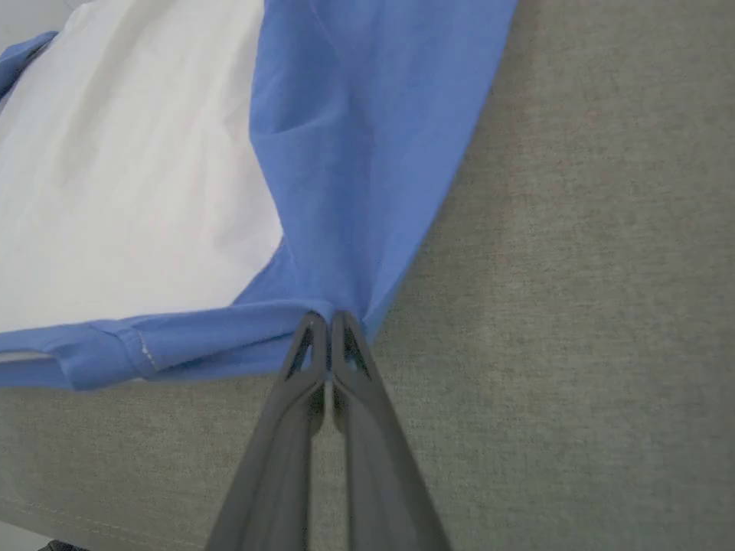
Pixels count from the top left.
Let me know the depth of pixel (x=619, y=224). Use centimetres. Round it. roughly 13 cm
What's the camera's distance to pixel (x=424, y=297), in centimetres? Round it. roughly 14 cm
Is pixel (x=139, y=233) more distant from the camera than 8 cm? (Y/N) Y
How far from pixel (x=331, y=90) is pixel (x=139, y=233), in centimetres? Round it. roughly 12 cm
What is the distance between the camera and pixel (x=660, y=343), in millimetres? roughly 122 mm
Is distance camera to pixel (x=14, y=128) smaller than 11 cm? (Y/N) N
